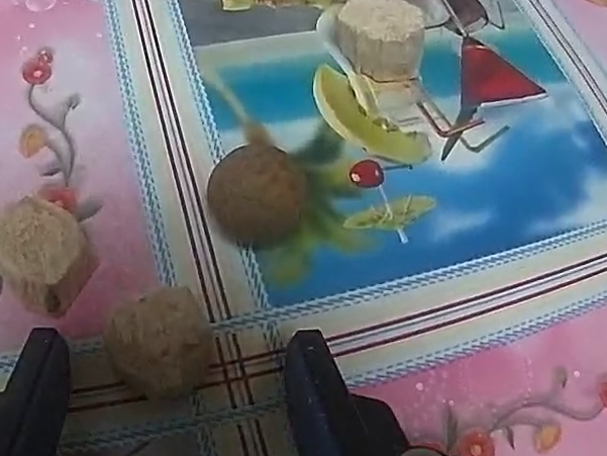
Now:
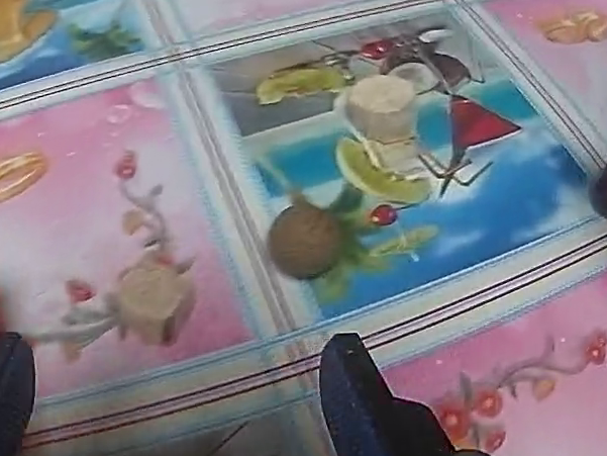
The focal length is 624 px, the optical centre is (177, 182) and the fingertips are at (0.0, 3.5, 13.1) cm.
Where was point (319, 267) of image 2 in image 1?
[273, 233]
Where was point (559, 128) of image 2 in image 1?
[588, 101]
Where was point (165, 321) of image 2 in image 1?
[54, 282]
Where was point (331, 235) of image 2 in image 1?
[294, 192]
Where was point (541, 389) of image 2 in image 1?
[544, 438]
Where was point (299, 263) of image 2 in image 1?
[246, 224]
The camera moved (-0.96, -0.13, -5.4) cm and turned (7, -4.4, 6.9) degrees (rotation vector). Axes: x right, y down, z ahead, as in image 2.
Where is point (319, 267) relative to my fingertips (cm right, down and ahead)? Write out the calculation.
In image 1: (273, 233)
Lens distortion: small
With the camera's turn undone = (273, 233) rotated by (-7, 4.4, -6.9) degrees = (335, 297)
Disparity in y = 297 - 267 = 30 px
Pixels from centre = 297 - 182 = 115 px
Depth = (focal length * move down - pixels from centre * move ahead) / disparity = (624 * (-0.13) - 115 * (-5.4)) / 30 = (-81.12 - (-621)) / 30 = 539.88 / 30 = 18.0 cm
Right of the camera = (x - centre x) * depth / focal length = (319 - 177) * 18.0 / 624 = 4.1 cm
Down from the camera = (y - centre y) * depth / focal length = (267 - 182) * 18.0 / 624 = 2.5 cm
From the fingertips = (right, down, depth) - fingertips = (4.1, 2.5, 18.0) - (0.0, 3.5, 13.1) = (4.1, -1.0, 4.9) cm
Would closing now pinch that exact spot? no
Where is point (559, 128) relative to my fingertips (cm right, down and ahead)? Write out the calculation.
In image 1: (588, 101)
Lens distortion: large, but it has little effect on this depth
With the camera's turn undone = (588, 101) rotated by (-7, 4.4, -6.9) degrees = (645, 122)
Disparity in x = 645 - 559 = 86 px
Pixels from centre = 645 - 177 = 468 px
Depth = (focal length * move right - pixels from centre * move ahead) / disparity = (624 * (-0.96) - 468 * (-5.4)) / 86 = (-599.04 - (-2527.2)) / 86 = 1928.16 / 86 = 22.4 cm
Right of the camera: about 15.9 cm
Down from the camera: about -2.2 cm
From the fingertips = (right, down, depth) - fingertips = (15.9, -2.2, 22.4) - (0.0, 3.5, 13.1) = (15.9, -5.7, 9.3) cm
Would closing now pinch that exact spot? no
